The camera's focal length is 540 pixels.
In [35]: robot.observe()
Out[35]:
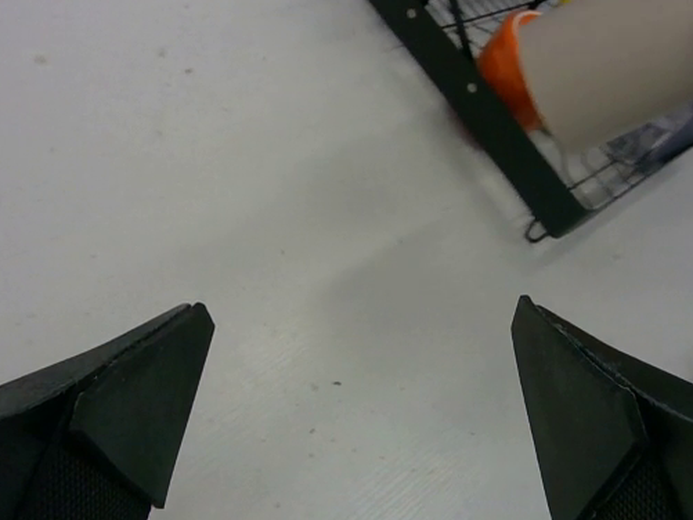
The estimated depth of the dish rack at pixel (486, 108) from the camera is 0.47 m.
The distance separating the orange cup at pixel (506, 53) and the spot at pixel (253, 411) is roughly 0.35 m.
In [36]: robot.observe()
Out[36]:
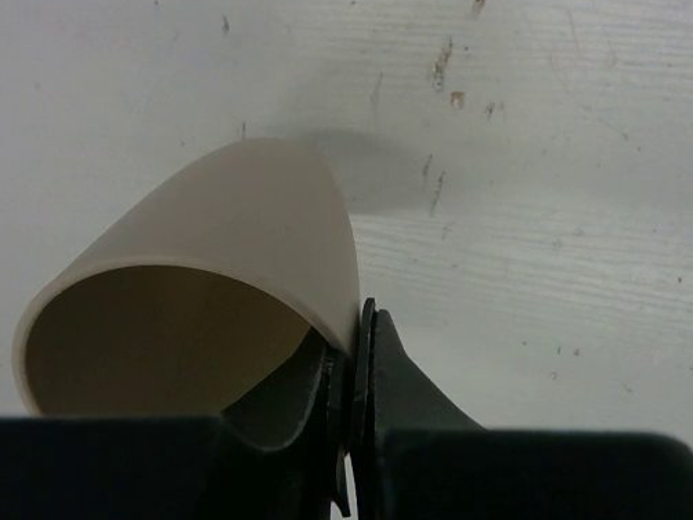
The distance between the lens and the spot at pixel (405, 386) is 0.10 m.
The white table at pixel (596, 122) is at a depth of 0.21 m.
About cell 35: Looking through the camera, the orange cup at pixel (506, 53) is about 0.45 m away.
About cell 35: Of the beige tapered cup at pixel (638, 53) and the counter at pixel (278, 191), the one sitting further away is the counter.
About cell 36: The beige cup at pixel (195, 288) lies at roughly 0.18 m from the camera.
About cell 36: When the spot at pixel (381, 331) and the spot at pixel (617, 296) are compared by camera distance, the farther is the spot at pixel (617, 296).
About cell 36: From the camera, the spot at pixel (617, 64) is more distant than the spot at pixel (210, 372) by 0.03 m.
